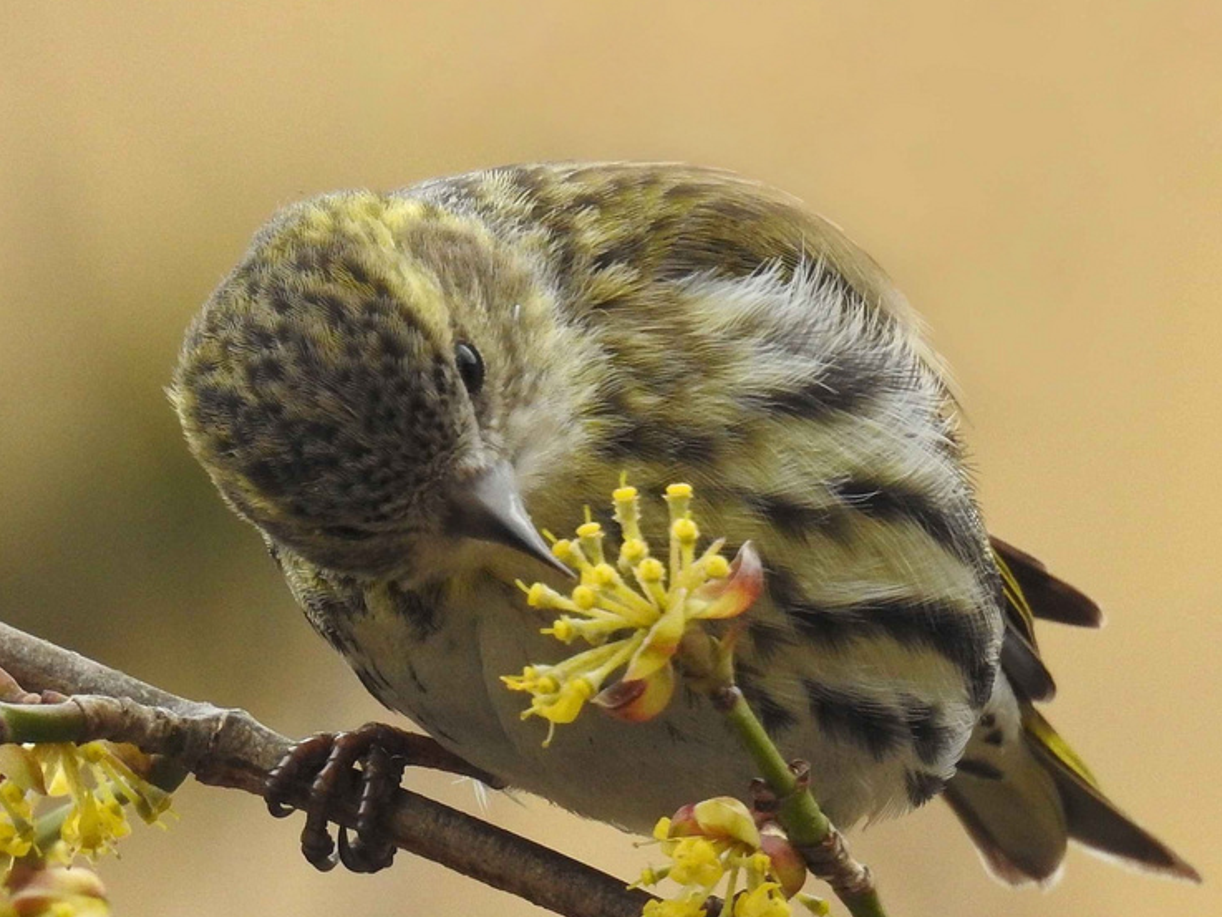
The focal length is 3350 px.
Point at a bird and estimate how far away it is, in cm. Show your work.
Pixel: (606, 385)
Edges: (211, 292), (1192, 873)
Apparent size = √((1192 - 211)² + (873 - 292)²) = 1140 px
Physical size ≈ 9.8 cm
Depth = focal length × physical size / apparent size = 3350 × 9.8 / 1140 = 28.8 cm
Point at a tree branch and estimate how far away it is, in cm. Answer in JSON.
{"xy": [561, 889], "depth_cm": 26.7}
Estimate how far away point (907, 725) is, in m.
0.29
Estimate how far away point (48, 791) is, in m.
0.25
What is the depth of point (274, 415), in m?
0.27
